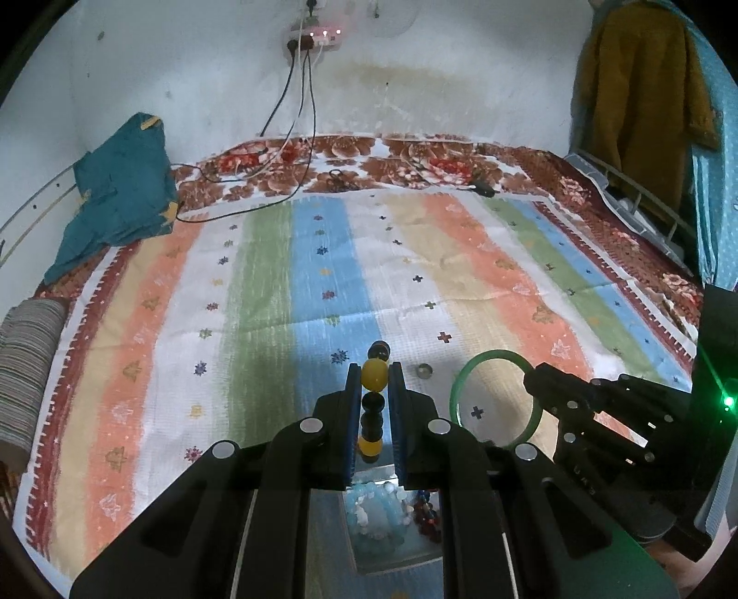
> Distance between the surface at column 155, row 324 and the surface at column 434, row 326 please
About 43.1 cm
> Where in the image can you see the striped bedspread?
column 277, row 300
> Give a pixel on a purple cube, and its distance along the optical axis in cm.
No purple cube in view, so I can't say.
